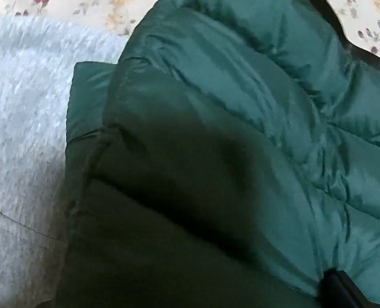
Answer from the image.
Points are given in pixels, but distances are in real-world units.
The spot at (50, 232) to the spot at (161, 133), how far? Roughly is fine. 3 inches
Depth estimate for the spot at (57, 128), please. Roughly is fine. 5 inches
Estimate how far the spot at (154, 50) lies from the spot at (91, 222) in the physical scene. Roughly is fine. 3 inches
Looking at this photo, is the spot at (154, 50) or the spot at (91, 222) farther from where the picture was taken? the spot at (154, 50)
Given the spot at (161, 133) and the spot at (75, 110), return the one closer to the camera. the spot at (161, 133)
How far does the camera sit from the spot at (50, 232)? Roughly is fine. 5 inches
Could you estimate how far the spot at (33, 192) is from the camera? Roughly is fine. 5 inches
